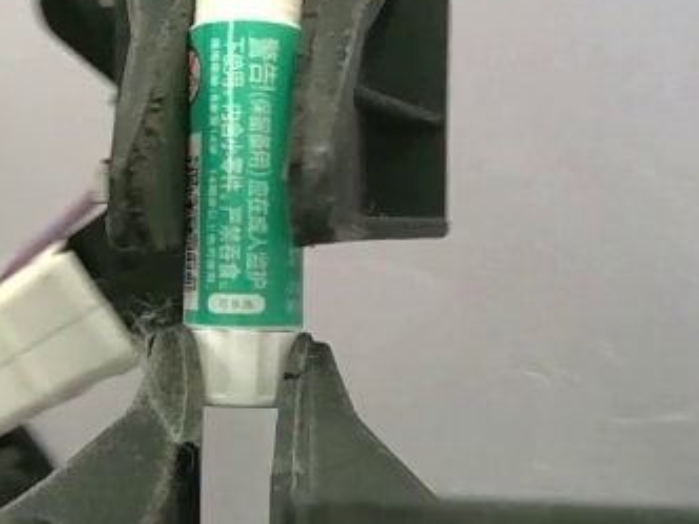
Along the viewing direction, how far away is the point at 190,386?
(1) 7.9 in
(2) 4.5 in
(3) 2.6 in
2
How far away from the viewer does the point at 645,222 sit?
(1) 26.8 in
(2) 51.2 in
1
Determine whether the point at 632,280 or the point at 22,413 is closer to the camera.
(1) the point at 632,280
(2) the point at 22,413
2
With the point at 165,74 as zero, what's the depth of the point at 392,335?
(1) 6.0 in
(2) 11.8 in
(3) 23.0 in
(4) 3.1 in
3
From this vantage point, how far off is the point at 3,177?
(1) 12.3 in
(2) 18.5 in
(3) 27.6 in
3
